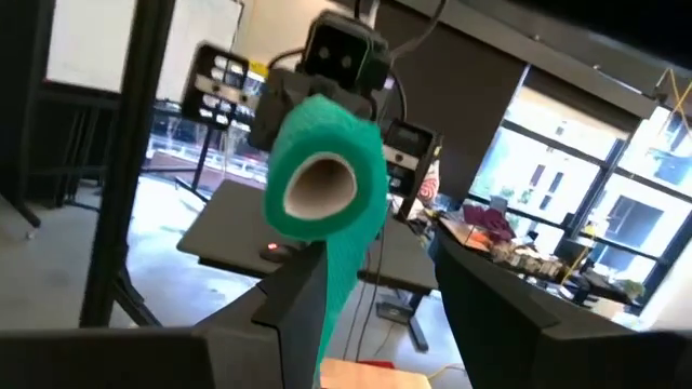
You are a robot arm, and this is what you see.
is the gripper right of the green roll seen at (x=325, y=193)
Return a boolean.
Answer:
True
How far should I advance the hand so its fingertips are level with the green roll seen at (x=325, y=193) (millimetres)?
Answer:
8
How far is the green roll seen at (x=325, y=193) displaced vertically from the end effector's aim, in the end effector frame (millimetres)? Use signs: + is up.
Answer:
17
